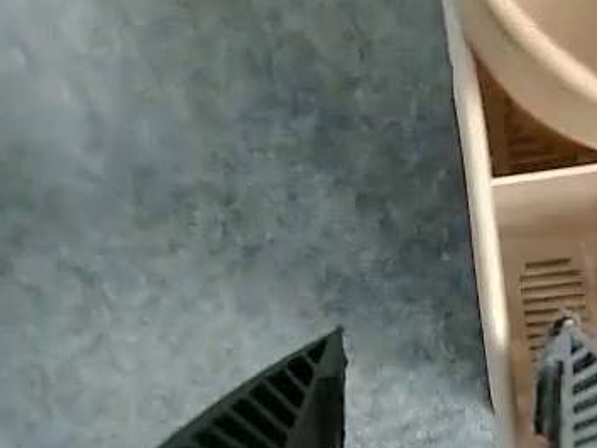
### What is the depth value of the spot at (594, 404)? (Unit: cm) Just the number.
10.1

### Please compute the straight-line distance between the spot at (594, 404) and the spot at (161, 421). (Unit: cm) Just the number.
19.2

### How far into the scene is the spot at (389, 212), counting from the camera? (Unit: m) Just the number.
0.254

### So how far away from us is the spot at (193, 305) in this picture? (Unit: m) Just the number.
0.267

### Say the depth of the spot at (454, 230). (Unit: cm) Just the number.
24.9

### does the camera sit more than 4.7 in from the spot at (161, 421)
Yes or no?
Yes

